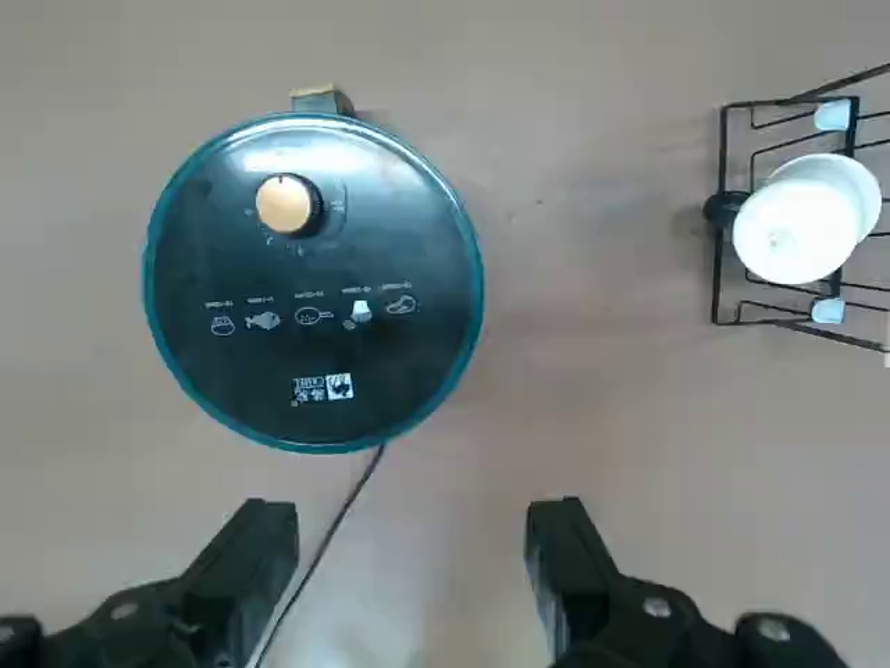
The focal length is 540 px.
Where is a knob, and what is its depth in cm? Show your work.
Location: (288, 201)
Opposite edges: (256, 204), (320, 204)
Size in pixels = 320 - 256 = 64 px
Physical size ≈ 3.5 cm
Depth = focal length · physical size / size in pixels = 540 · 3.5 / 64 = 29.5 cm
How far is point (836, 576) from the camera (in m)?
0.656
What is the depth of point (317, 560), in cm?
65.9
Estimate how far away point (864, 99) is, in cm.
54.3
